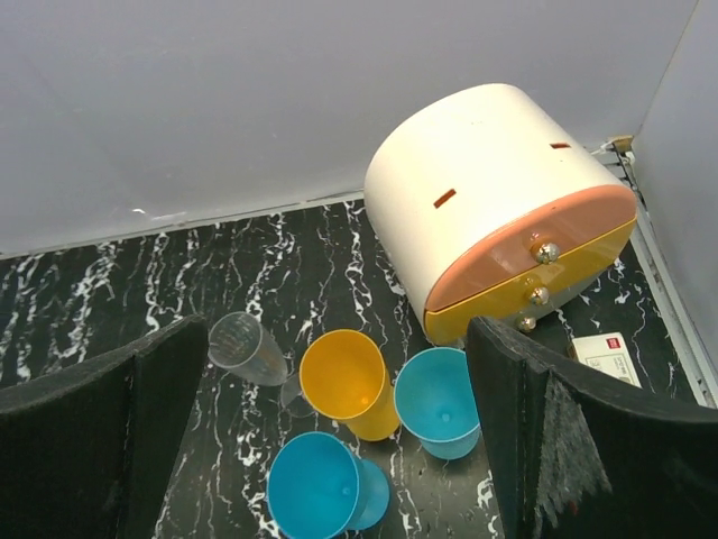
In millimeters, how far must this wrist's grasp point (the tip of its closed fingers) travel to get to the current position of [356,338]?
283

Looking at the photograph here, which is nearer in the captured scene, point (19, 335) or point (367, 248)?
point (367, 248)

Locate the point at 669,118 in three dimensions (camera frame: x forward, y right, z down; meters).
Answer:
(0.562, 0.399, -0.200)

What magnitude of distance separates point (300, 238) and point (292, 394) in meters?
0.25

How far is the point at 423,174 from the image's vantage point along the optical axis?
0.41m

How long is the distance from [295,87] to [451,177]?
0.965ft

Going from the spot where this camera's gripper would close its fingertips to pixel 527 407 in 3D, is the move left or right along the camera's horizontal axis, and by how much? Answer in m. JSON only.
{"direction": "right", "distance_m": 0.046}

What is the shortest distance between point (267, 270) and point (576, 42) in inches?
20.25

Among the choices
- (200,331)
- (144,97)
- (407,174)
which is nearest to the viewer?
(200,331)

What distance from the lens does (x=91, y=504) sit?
0.08 metres

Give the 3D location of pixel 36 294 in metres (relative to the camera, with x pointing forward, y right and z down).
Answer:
(0.762, -0.564, 0.037)

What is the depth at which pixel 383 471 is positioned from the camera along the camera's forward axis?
0.51 m

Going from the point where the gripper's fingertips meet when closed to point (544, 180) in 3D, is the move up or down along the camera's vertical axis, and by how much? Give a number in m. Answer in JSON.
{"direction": "up", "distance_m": 0.093}

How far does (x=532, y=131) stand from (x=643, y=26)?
10.54 inches

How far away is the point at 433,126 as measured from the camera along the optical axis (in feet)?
1.38

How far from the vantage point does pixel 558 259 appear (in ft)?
1.35

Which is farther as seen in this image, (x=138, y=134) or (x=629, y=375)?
(x=138, y=134)

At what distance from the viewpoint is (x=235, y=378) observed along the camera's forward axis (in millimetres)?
608

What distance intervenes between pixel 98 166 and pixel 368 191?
46.4cm

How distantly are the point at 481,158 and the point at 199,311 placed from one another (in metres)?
0.48

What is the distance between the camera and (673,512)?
0.06 m

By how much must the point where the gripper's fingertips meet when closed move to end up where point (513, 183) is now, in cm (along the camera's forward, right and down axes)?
(21.5, 13.5, -9.1)

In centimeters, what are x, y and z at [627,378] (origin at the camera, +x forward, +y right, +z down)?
(47.3, 29.0, 11.4)

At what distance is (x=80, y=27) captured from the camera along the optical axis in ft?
1.64

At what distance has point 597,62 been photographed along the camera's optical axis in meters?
0.56

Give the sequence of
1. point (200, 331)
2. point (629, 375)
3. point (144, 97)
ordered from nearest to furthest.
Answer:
1. point (200, 331)
2. point (629, 375)
3. point (144, 97)
